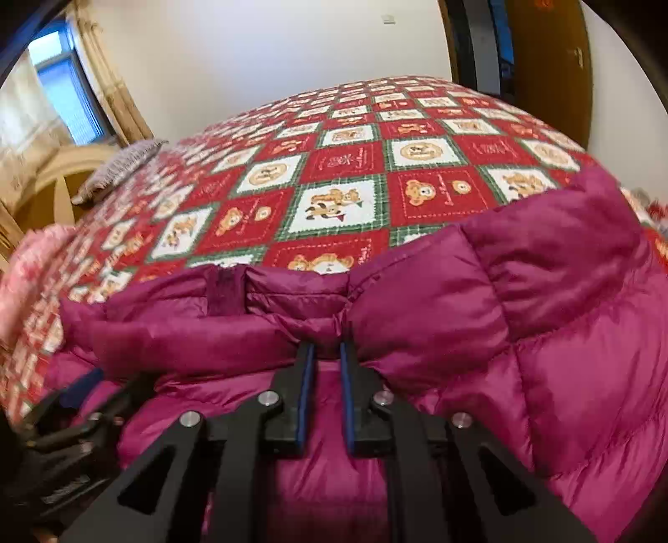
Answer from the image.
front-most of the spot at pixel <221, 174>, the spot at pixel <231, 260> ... The spot at pixel <231, 260>
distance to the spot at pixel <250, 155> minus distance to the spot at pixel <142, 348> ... 27.1 cm
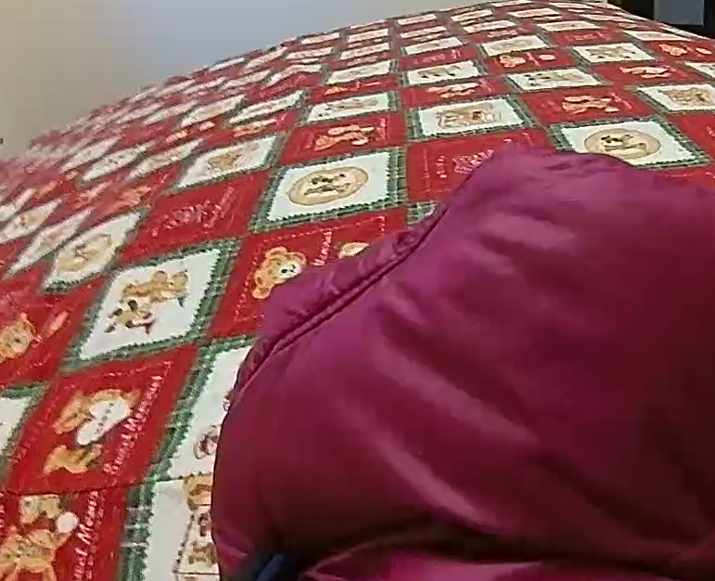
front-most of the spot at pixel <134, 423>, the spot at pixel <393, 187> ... The spot at pixel <134, 423>
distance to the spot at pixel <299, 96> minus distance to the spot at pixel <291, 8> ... -108.3 cm
